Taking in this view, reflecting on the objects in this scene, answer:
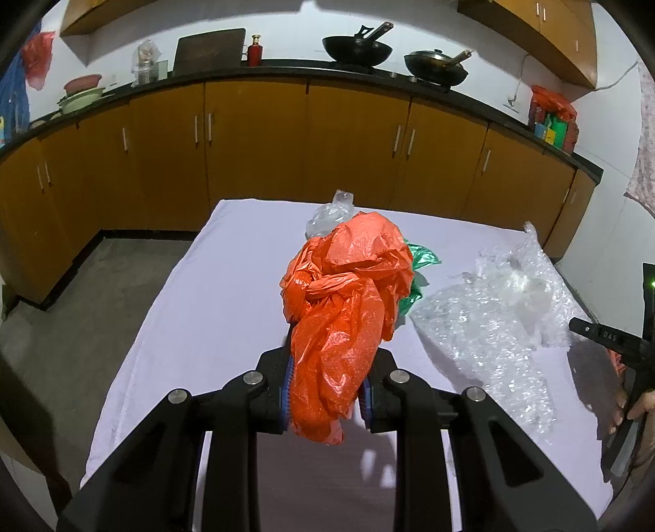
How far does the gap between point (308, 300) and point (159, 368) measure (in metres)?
0.138

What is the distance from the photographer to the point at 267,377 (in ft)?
0.252

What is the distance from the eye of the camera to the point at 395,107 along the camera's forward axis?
769 mm

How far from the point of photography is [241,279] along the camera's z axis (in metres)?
0.236

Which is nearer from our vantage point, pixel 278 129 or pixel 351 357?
pixel 351 357

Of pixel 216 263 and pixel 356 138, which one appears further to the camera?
pixel 356 138

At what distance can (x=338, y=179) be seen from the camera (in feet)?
3.123

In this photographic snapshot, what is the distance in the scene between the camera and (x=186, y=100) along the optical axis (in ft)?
2.269

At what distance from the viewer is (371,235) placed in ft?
0.372

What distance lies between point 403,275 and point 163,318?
19.4 centimetres

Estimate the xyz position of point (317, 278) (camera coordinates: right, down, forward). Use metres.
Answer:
(-0.004, 0.006, 0.110)

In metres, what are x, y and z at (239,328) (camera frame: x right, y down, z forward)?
(-0.071, 0.051, 0.192)

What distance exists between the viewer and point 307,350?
0.283 ft

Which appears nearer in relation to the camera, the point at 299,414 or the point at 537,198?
the point at 299,414

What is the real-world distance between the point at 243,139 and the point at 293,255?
768mm

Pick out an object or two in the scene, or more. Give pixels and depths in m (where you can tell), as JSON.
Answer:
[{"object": "crumpled orange plastic bag", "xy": [348, 303], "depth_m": 0.100}, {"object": "white table", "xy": [213, 295], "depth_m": 0.214}, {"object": "clear bag", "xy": [330, 213]}]

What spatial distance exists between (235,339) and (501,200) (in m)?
1.306

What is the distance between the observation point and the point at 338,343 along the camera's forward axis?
85mm
